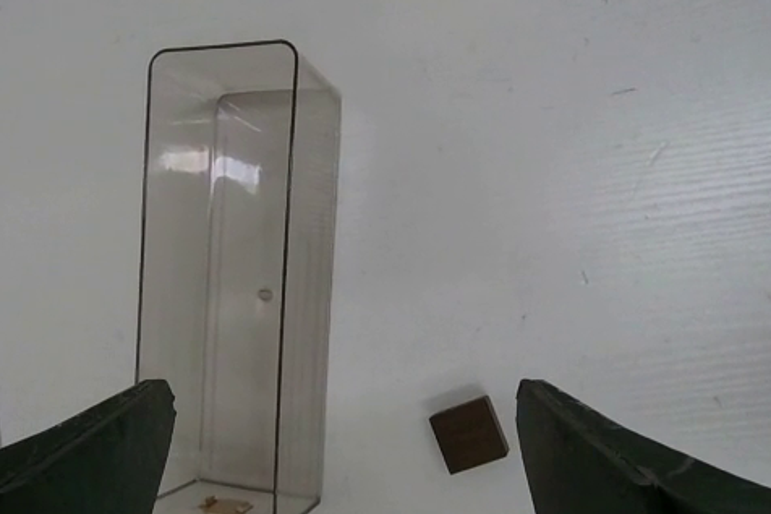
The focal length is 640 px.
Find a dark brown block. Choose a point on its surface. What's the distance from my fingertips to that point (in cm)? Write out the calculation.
Where the fingertips would meet: at (339, 393), depth ≈ 14.9 cm
Dark brown block: at (468, 435), depth ≈ 30.7 cm
Forward = object depth − fingertip depth = 30.7 − 14.9 = 15.8 cm
Right of the fingertips ≈ 5.6 cm
Down from the fingertips ≈ 3.8 cm
Straight-line distance = √(forward² + right² + down²) = √(15.8² + 5.6² + 3.8²) = 17.2 cm
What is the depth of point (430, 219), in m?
0.322
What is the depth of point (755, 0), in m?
0.276
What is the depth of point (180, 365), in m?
0.340
